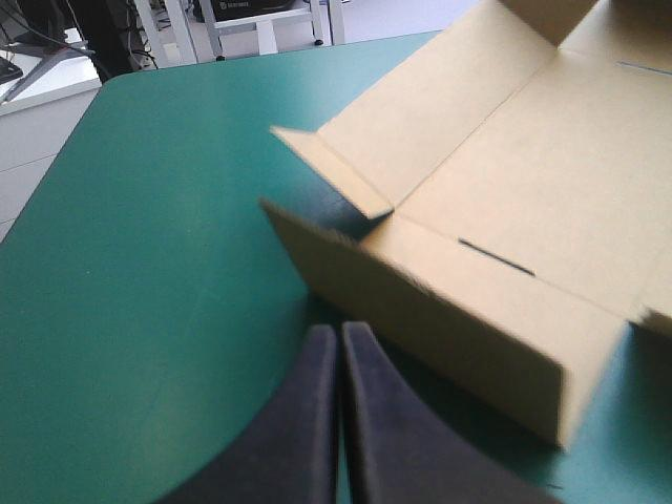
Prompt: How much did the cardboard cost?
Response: The photo doesn't show what the cardboard cost, so I can't tell.

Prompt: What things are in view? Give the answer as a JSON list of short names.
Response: ["unfolded brown cardboard box", "green table surface", "dark gripper fingers", "black cables", "metal frame legs"]

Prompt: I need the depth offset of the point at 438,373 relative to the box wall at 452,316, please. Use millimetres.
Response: About 58 millimeters.

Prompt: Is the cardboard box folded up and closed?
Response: No, the cardboard box is lying open.

